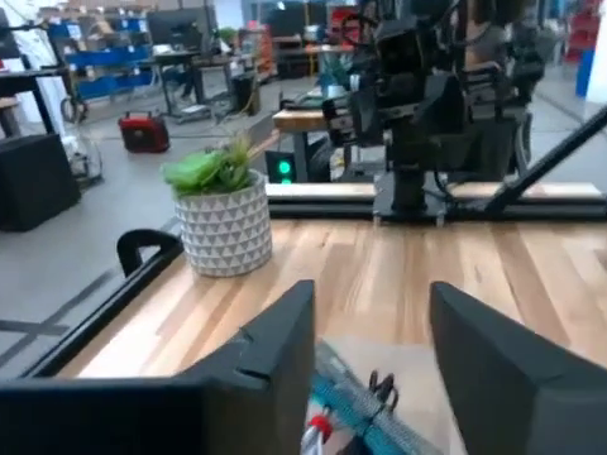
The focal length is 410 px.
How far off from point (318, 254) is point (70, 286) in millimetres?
2072

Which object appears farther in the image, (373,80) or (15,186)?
(15,186)

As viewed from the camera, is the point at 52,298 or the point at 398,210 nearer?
the point at 398,210

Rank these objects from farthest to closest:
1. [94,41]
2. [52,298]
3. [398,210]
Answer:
[94,41] → [52,298] → [398,210]

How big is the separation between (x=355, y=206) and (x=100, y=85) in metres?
4.750

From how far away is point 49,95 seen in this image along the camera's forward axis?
3.947 metres

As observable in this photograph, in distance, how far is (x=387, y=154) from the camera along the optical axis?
2.296ft

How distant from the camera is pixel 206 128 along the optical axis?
510.9cm

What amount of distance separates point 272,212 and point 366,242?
206mm

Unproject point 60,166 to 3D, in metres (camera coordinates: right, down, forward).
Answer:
(-1.799, -0.456, 3.233)

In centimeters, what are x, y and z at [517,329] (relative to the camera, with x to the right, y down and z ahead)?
(4.1, 2.0, 7.4)

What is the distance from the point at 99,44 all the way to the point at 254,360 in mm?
5384

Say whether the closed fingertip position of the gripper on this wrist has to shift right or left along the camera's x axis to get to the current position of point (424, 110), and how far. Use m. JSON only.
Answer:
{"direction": "right", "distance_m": 0.105}

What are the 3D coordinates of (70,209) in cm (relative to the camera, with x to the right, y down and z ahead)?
(-178.1, -14.0, 333.3)

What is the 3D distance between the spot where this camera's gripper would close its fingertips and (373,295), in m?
0.434

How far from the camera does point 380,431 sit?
1.027 feet

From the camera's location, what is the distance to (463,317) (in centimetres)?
8.0

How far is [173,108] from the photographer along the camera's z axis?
5324 millimetres

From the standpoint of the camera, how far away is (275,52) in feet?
16.420

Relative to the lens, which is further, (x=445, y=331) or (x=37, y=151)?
(x=37, y=151)

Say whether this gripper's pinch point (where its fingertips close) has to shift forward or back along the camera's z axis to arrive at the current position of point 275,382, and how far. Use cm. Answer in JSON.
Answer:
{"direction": "back", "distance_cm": 4.4}

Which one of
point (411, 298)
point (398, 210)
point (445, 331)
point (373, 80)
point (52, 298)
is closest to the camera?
point (445, 331)

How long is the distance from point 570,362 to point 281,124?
5.727 feet

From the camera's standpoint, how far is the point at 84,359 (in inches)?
18.99

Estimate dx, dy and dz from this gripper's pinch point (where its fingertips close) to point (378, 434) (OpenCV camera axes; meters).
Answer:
(0.038, 0.142, 0.205)

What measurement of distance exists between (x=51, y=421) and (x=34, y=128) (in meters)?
4.689

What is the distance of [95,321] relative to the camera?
0.526 metres
